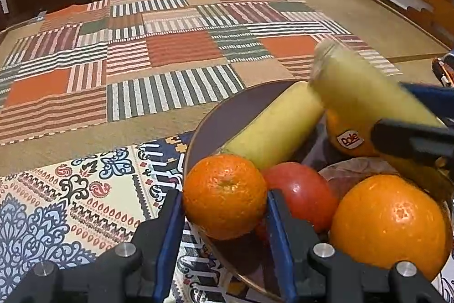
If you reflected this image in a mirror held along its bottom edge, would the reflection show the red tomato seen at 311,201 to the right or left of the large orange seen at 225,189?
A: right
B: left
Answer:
A
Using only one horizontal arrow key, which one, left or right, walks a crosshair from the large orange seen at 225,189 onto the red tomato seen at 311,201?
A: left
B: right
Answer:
B
